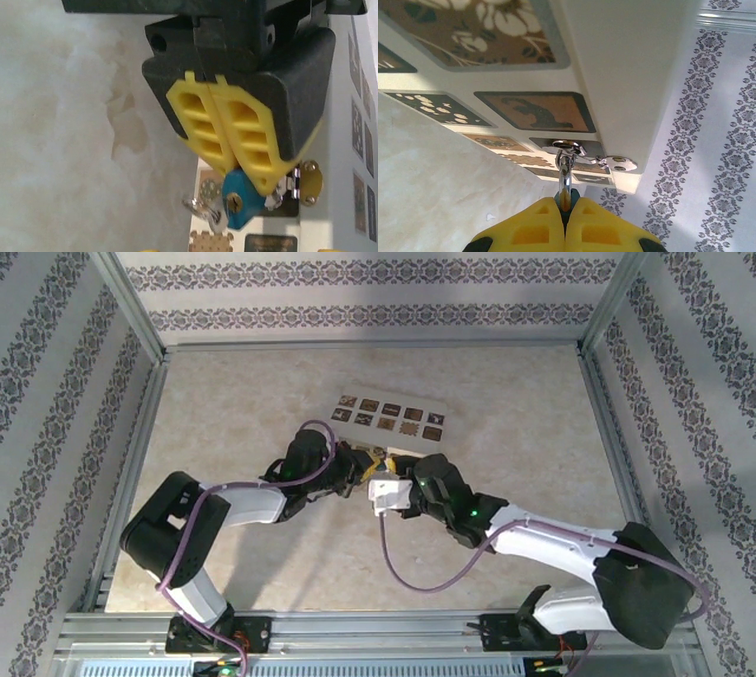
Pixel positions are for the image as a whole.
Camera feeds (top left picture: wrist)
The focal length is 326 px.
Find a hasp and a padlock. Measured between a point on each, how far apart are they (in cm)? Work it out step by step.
Hasp: pixel (311, 183), depth ≈ 14.5 cm
Padlock: pixel (239, 205), depth ≈ 13.2 cm
Gap across the image ≈ 3.3 cm
Depth gap = 14.5 − 13.2 = 1.3 cm
Straight-line distance = √(gap across the image² + depth gap²) = √(3.3² + 1.3²) = 3.5 cm
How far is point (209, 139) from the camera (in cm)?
12.4
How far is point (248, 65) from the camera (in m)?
0.086
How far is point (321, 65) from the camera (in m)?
0.111
